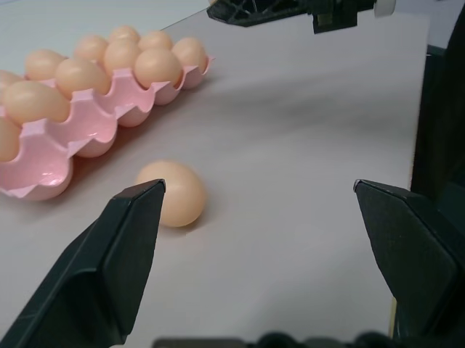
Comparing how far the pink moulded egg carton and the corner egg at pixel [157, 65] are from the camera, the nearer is the pink moulded egg carton.
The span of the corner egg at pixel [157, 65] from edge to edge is four centimetres.
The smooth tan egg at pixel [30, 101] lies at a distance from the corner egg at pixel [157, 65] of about ten centimetres.
